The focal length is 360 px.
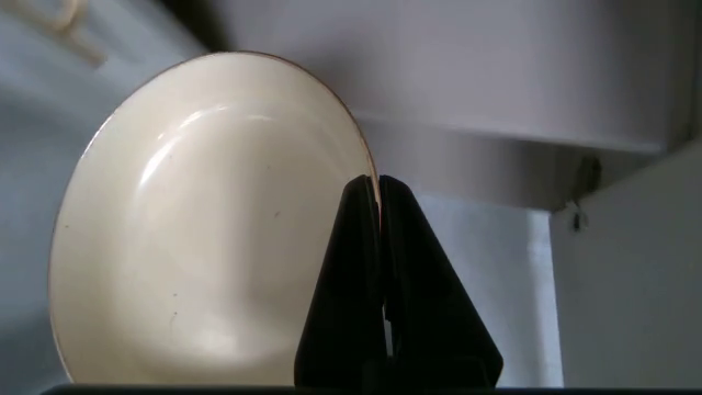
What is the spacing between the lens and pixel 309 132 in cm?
15.9

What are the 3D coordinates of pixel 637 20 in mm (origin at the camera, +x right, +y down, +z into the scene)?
(255, -159, 316)

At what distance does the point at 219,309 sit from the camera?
0.17 metres

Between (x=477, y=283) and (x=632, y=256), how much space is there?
343 millimetres

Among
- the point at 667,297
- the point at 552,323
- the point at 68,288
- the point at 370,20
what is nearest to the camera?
the point at 68,288

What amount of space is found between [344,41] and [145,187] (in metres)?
0.29

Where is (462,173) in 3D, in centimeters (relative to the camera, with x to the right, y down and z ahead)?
(17.9, -3.9, 57.7)

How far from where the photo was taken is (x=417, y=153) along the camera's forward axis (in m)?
0.60

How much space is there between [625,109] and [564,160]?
255 millimetres

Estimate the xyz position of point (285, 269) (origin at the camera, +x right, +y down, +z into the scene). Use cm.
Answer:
(-2.9, 3.2, 16.0)

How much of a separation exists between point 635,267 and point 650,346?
67 mm

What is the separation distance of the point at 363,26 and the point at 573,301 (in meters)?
0.44

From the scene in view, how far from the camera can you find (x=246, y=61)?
0.16m

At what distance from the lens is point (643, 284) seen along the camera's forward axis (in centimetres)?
31.1

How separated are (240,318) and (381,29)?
33.7 centimetres

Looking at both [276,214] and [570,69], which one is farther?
[570,69]

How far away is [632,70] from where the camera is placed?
1.006 feet

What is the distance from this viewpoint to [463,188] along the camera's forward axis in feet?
1.88

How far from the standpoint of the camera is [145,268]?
0.17 m

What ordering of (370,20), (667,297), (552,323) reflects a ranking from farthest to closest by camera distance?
1. (552,323)
2. (370,20)
3. (667,297)

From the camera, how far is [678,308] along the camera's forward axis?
264 millimetres

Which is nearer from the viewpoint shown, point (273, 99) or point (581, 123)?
point (273, 99)

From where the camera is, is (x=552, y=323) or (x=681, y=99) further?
(x=552, y=323)
